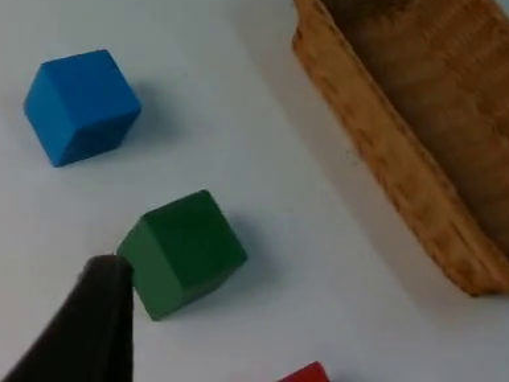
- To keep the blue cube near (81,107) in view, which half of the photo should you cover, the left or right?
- Right
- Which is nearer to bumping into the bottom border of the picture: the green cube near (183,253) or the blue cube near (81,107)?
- The green cube
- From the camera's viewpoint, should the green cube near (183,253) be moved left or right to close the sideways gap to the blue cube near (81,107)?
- Left
